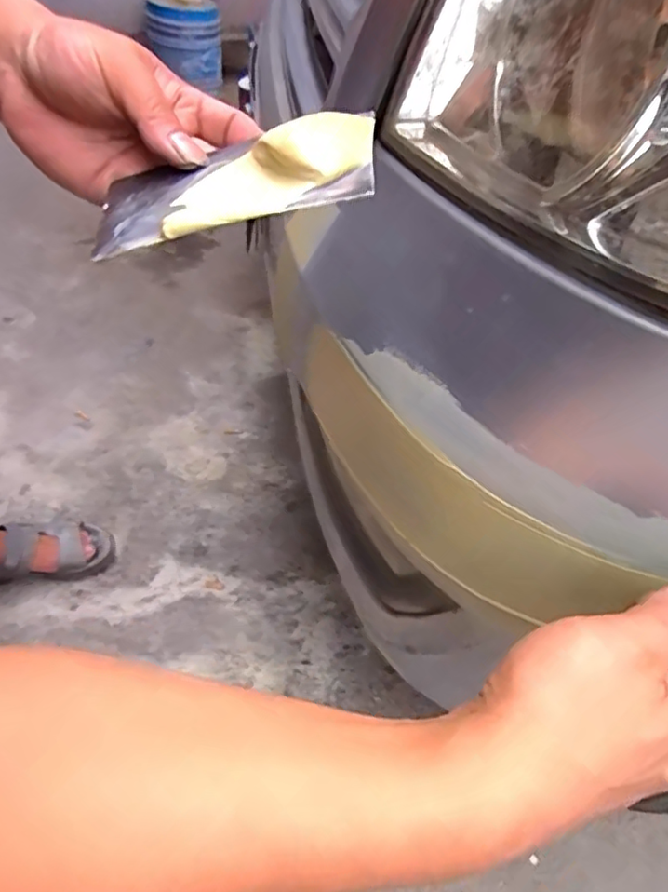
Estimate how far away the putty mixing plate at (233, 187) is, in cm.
26.7
